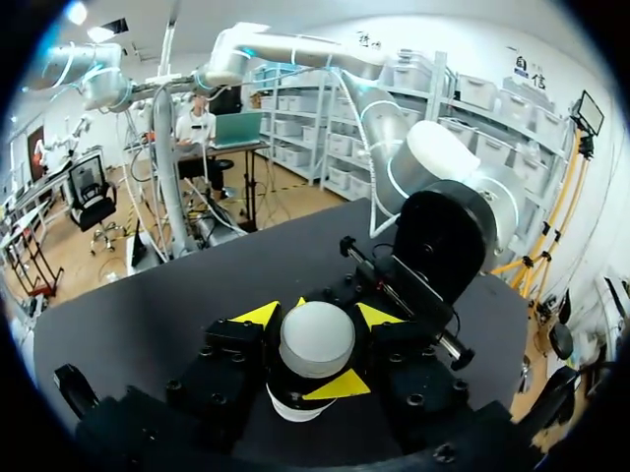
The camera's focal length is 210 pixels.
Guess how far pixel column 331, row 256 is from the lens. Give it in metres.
roughly 0.453 metres
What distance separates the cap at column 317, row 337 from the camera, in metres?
roughly 0.087 metres
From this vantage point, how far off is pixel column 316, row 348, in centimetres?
roughly 8.3 centimetres
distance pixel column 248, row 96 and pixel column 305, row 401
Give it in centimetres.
roughly 442.2 centimetres
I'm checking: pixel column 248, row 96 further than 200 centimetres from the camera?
yep
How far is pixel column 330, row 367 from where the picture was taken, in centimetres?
roughly 8.2 centimetres
